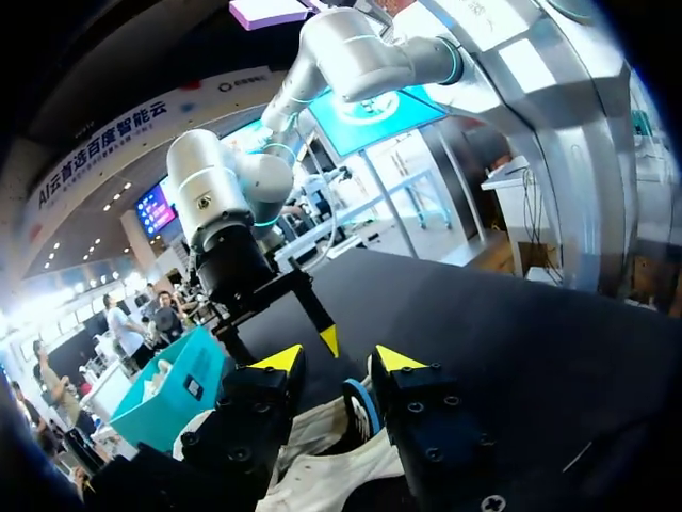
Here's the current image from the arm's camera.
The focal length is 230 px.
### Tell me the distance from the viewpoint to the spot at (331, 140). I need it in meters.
The spot at (331, 140) sits about 1.329 m away.

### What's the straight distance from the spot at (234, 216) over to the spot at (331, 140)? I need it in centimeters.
Roughly 132.2 cm.

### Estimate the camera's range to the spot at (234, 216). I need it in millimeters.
237 mm.

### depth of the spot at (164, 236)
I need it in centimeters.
I'd say 556.5 cm.

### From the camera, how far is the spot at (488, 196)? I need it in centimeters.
Roughly 166.6 cm from the viewpoint.

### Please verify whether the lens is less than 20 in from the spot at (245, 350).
yes

